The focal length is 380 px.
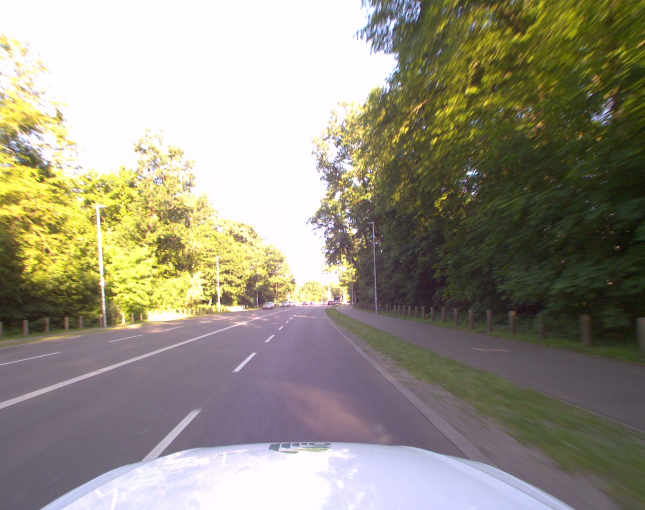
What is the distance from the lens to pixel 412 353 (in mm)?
10059

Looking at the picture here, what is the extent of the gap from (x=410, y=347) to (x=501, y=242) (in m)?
4.60

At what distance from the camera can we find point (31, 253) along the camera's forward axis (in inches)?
783

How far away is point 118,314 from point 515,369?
31.1 metres

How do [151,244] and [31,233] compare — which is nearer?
[31,233]

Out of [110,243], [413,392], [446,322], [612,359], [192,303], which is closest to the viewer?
[413,392]

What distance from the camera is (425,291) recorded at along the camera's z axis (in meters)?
25.8

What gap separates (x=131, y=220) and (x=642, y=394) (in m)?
42.2

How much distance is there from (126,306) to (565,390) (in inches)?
1408

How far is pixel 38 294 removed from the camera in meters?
20.2

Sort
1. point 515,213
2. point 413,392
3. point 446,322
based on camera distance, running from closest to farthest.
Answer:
point 413,392, point 515,213, point 446,322

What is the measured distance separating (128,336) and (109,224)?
118 feet

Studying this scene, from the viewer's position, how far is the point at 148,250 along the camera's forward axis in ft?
137

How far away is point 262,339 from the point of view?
50.7 ft

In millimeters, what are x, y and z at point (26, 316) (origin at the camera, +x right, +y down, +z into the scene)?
(-17984, 3662, 21475)

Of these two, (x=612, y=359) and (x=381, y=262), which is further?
(x=381, y=262)

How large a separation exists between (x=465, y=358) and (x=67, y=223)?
27651 mm

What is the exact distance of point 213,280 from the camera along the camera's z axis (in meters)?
60.5

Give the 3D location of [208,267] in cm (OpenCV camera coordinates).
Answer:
(-1925, 211, 6214)

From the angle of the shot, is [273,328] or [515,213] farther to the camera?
[273,328]

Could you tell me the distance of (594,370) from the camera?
7492 millimetres

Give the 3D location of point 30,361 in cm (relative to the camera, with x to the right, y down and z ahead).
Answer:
(-787, 281, 942)

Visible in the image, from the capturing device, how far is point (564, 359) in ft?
29.0
